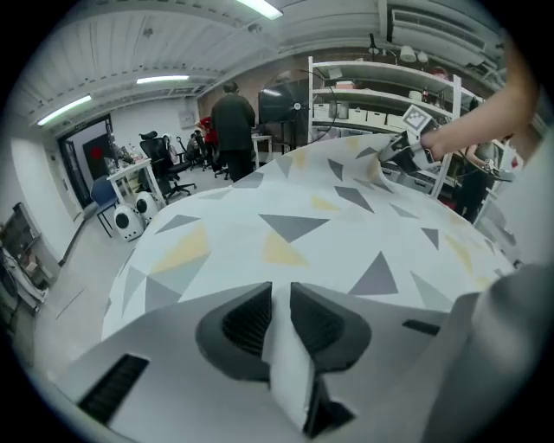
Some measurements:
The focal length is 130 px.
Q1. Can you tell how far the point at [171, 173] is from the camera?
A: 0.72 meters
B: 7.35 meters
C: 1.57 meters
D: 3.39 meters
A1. C

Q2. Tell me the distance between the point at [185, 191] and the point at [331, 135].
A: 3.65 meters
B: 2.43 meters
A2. B

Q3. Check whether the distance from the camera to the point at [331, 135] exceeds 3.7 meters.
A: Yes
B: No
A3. B

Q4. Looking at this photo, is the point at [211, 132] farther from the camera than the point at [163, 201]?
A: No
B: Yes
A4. B

